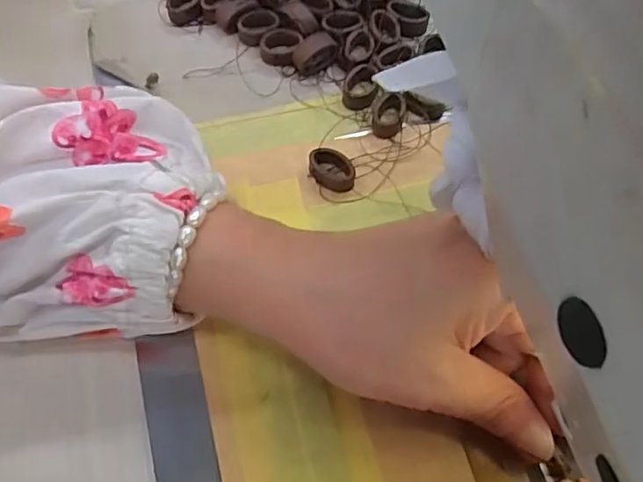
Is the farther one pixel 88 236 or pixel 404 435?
pixel 404 435

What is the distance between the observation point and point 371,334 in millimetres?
180

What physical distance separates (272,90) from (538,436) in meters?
0.186

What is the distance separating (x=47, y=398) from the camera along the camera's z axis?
0.724 ft

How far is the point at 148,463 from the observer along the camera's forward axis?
212mm

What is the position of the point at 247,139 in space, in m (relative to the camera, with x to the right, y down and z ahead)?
(-0.033, -0.046, 0.268)

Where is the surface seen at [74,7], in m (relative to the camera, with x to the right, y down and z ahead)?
(-0.124, -0.117, 0.299)

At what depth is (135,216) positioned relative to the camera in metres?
0.183

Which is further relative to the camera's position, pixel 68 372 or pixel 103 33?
pixel 103 33

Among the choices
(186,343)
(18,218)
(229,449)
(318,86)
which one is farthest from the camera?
(318,86)

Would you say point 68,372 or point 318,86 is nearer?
point 68,372

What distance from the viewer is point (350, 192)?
257 millimetres

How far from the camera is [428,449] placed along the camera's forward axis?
0.214 m

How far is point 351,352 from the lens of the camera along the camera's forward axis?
18.2cm

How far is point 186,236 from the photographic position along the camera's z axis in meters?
0.185

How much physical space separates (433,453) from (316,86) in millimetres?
169

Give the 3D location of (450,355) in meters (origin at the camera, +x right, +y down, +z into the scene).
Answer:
(0.040, 0.036, 0.185)

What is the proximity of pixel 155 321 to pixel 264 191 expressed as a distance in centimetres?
8.2

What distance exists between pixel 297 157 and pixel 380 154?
0.037m

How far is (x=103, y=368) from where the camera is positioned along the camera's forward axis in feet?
0.745

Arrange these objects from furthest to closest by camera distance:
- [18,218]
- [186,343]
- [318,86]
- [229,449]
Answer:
[318,86] → [186,343] → [229,449] → [18,218]

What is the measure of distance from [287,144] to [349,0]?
8.7 centimetres

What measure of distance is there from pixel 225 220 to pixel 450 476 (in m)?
0.119
